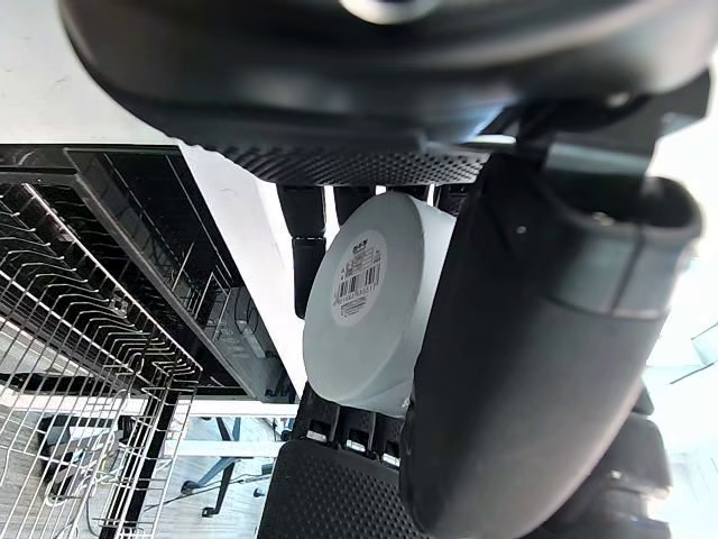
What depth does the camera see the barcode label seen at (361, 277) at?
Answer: Estimated at 10.0 cm.
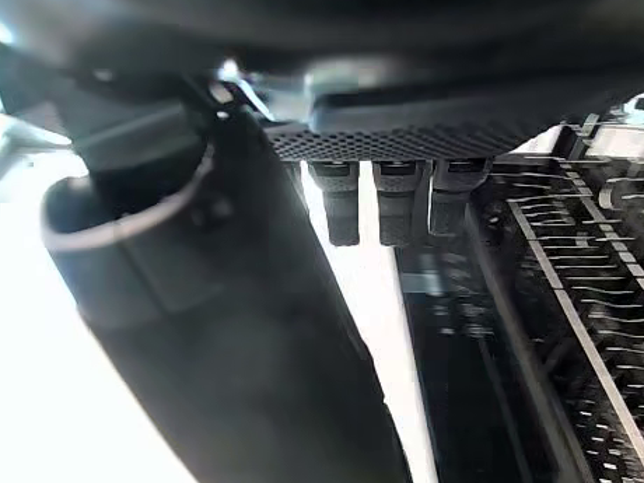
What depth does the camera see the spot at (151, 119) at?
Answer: Estimated at 5.1 cm.
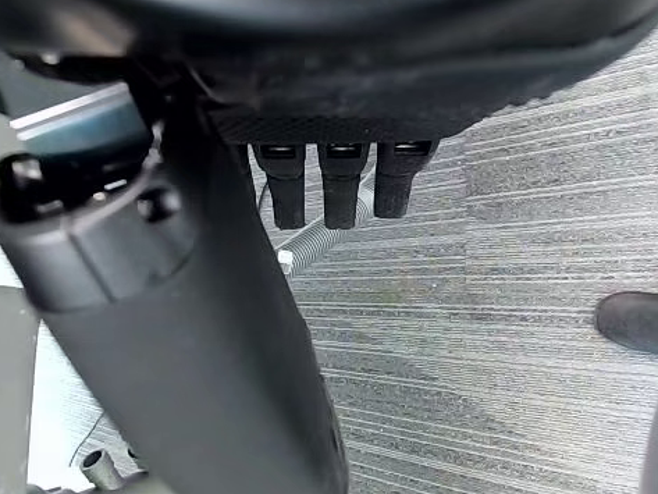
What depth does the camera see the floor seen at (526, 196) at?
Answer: Estimated at 60.2 cm.
